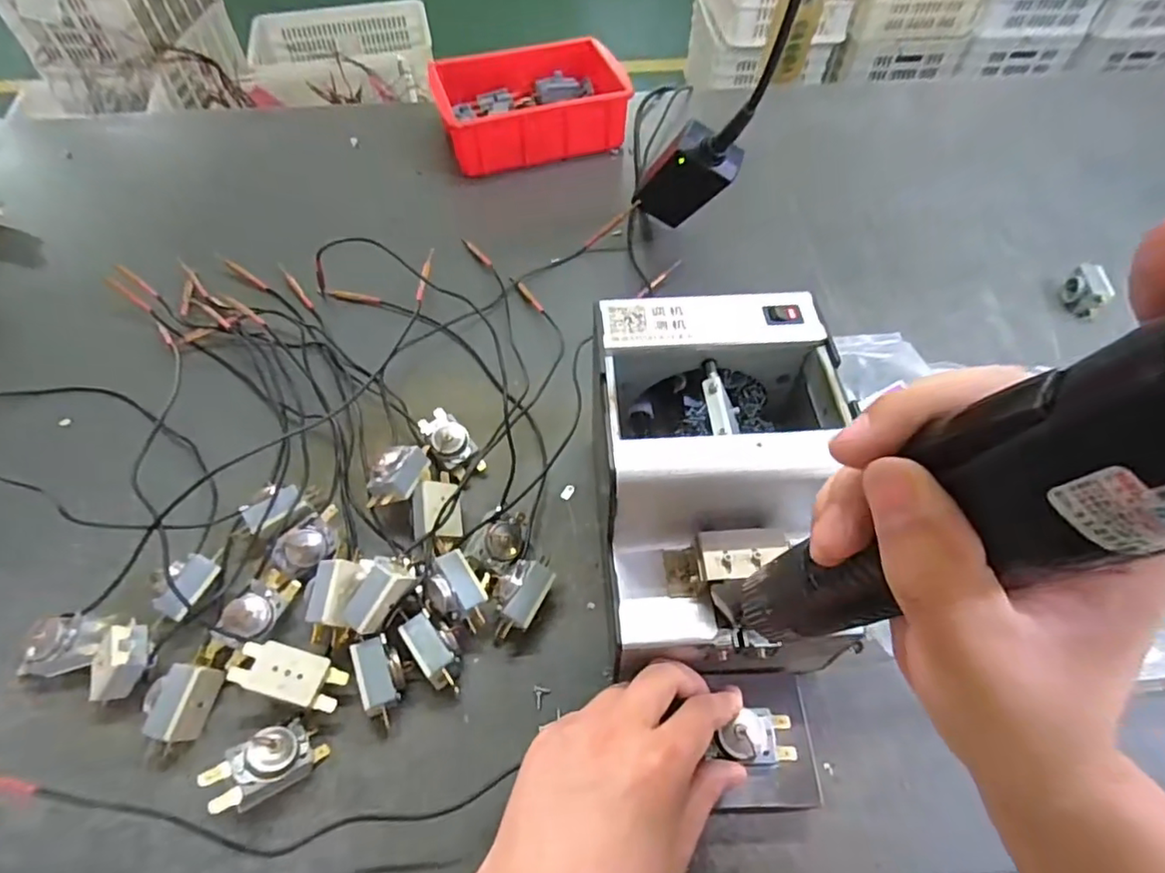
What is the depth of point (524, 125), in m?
0.648
